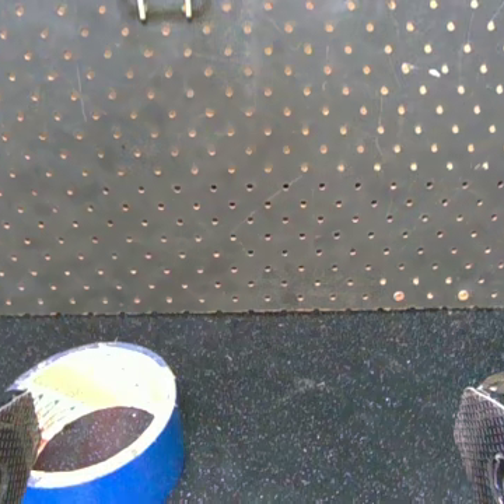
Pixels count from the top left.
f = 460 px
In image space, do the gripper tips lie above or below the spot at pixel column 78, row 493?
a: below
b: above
b

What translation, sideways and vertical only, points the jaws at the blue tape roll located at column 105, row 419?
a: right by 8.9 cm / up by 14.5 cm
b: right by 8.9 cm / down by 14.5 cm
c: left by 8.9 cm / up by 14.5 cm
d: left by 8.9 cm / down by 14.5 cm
d

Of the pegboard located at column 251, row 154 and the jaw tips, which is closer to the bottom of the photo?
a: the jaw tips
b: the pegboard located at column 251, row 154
a

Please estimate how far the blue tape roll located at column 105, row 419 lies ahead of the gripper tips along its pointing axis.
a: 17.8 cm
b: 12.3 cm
b

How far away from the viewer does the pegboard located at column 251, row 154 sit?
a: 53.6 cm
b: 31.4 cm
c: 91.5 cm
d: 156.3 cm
b

